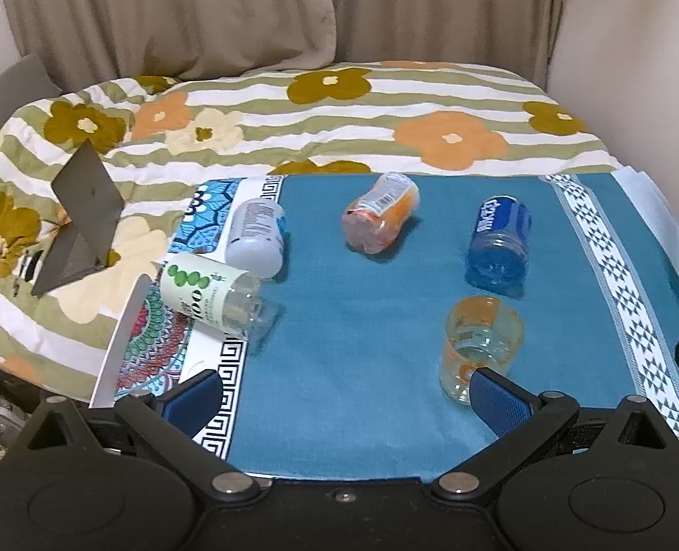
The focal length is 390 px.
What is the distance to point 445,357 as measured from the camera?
0.290 m

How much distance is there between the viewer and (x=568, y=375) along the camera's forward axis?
0.311 metres

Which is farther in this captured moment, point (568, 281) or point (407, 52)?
point (407, 52)

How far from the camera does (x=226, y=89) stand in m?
1.161

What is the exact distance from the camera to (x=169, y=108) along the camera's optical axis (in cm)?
115.1

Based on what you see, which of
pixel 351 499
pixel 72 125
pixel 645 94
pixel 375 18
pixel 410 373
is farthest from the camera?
pixel 375 18

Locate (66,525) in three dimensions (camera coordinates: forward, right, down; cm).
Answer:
(3.9, -4.4, 3.9)

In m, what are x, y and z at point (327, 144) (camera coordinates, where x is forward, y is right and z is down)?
(0.924, -0.030, -0.328)

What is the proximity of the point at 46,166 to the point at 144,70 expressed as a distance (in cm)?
72.1

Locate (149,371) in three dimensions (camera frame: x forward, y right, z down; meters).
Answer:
(0.334, -0.187, 0.093)

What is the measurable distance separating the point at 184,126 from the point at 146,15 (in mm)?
647

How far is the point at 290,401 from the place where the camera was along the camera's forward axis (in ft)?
1.048

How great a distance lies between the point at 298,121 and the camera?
1.012 m

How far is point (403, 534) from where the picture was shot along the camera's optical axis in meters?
0.048

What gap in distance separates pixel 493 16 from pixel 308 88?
801 millimetres

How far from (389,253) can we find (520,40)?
1349 mm

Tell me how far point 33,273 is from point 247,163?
1.989 feet

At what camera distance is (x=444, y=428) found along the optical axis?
29.3 centimetres

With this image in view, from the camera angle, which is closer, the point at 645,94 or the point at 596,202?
the point at 596,202

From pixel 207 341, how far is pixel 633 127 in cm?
116.8

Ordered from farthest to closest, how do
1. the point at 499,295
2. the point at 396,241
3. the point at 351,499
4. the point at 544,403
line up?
the point at 396,241 → the point at 499,295 → the point at 544,403 → the point at 351,499

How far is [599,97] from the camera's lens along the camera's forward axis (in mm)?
912

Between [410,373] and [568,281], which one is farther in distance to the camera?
[568,281]
